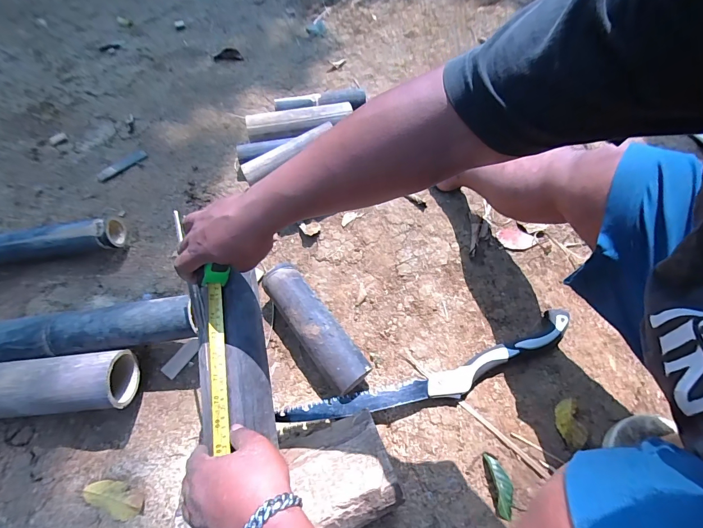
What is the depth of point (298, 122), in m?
0.91
